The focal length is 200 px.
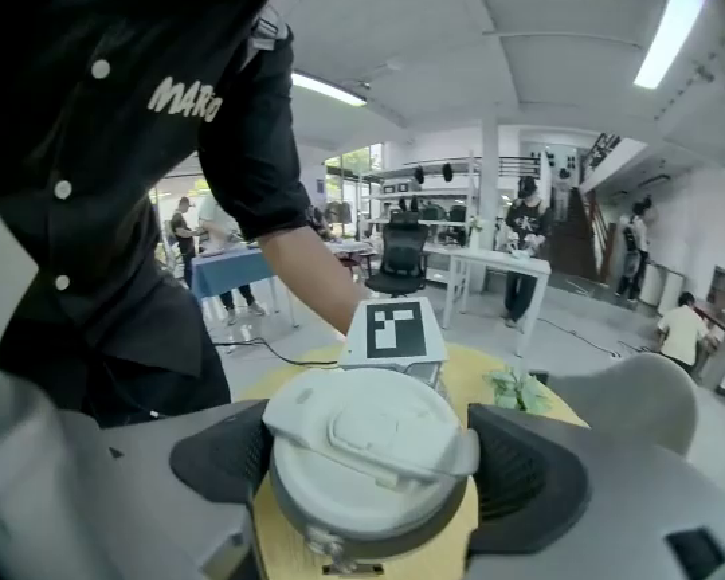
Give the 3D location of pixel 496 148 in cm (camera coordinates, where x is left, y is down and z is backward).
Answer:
(-200.6, -222.1, -243.0)

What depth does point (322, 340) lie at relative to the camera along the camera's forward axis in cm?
201.9

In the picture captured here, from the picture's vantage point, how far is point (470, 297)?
277.2cm

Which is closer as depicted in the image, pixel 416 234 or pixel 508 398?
pixel 508 398

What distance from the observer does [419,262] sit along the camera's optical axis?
6.887ft

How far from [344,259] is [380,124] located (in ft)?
8.323

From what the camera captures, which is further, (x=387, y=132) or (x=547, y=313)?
(x=387, y=132)

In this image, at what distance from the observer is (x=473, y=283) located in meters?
2.985

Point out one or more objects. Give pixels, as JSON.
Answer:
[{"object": "lid", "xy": [367, 432]}]

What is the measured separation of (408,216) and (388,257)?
52.7 cm

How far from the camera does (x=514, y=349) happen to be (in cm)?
159.9

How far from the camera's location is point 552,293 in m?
2.392

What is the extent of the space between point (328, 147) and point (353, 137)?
0.756 meters

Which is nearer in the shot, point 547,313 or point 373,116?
point 547,313

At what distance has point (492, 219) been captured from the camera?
283.3 cm

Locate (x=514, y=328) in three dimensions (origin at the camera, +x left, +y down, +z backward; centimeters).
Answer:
(-173.9, 41.6, -194.3)

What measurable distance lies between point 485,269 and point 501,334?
1.360 m

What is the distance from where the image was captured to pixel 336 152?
424.0 cm
